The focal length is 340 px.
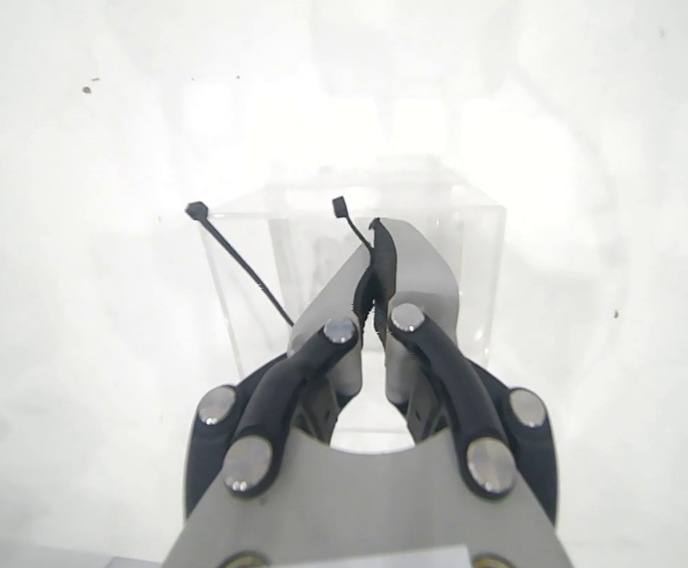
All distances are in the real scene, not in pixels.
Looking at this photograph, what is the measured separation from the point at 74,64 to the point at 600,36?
0.185m

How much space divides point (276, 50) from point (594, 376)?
0.196 metres

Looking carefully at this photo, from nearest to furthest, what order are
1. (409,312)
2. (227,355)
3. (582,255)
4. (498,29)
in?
(409,312)
(498,29)
(582,255)
(227,355)

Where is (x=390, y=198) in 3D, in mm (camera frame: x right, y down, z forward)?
(20, -35, 123)

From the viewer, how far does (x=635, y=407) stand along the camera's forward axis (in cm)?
14.7

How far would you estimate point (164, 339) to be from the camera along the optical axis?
0.183 meters

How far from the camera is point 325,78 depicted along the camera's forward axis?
0.345 feet

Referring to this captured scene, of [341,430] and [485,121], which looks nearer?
[485,121]

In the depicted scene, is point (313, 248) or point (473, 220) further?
point (313, 248)

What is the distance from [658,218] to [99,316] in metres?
0.261

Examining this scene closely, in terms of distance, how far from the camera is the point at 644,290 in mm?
119

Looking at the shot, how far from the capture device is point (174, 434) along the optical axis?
22.0cm

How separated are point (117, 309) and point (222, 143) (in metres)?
0.109

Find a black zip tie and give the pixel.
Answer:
[343,213]

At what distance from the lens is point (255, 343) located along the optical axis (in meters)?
0.173

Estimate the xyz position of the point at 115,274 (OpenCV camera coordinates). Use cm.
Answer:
(-10.9, -0.6, 16.7)

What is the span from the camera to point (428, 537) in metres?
0.065

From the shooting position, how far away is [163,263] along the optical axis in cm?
15.8
